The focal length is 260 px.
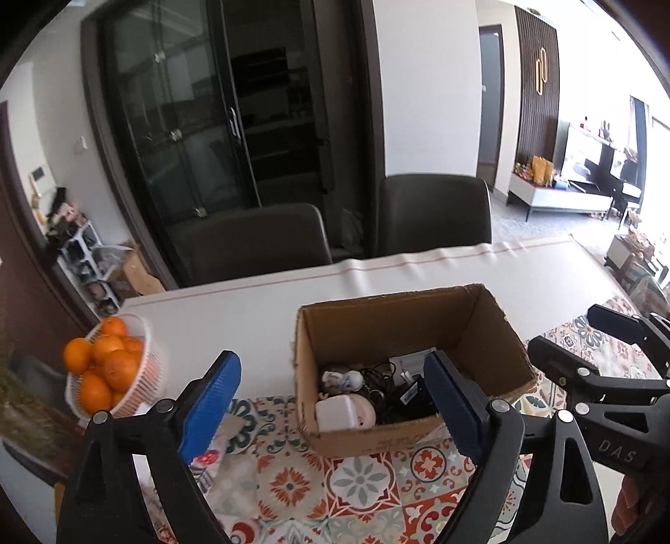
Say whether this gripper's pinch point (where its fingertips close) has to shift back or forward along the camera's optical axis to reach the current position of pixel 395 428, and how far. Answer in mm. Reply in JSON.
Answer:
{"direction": "forward", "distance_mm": 56}

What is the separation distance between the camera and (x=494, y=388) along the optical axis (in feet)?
0.870

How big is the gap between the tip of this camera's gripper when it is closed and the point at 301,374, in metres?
0.122

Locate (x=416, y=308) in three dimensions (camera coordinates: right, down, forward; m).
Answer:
(0.104, 0.030, 0.307)

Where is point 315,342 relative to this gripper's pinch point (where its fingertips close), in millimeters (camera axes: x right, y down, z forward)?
(-21, 42, 206)

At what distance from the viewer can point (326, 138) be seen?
1.334 meters

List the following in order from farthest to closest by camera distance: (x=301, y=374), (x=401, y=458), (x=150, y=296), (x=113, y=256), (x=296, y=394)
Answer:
(x=113, y=256) > (x=150, y=296) > (x=401, y=458) > (x=301, y=374) > (x=296, y=394)

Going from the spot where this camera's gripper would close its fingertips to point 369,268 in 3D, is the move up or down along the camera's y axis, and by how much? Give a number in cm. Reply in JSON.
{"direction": "up", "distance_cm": 7.1}

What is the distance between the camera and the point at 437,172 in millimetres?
1298

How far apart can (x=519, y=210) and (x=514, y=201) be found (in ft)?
0.382

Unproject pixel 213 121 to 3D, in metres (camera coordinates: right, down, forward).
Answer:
(-0.622, -0.856, 1.044)

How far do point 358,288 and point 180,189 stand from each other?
52.99 inches

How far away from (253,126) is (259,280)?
124.2 centimetres

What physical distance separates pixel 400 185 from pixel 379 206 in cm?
9.1

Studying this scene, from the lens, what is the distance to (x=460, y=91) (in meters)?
0.958

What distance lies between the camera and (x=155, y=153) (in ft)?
3.541

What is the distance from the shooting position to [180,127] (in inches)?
40.31

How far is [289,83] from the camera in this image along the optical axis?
115.1cm

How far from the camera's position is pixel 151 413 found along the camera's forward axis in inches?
2.61

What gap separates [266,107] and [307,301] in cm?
134.2

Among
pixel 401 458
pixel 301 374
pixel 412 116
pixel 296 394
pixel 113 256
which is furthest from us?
pixel 113 256

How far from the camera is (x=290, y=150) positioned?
1.468m

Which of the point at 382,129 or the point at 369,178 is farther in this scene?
the point at 369,178

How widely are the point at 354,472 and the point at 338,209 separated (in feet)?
5.188

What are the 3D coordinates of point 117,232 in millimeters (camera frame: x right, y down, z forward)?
(-1403, -339, 1226)

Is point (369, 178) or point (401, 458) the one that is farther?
point (369, 178)

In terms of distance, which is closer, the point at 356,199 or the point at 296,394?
the point at 296,394
